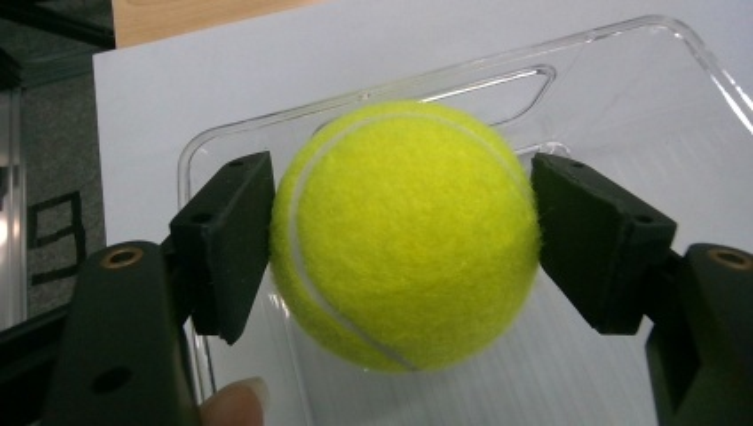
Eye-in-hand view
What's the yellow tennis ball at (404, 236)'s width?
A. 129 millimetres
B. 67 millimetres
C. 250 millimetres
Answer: B
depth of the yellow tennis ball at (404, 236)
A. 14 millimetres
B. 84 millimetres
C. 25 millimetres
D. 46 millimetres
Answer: B
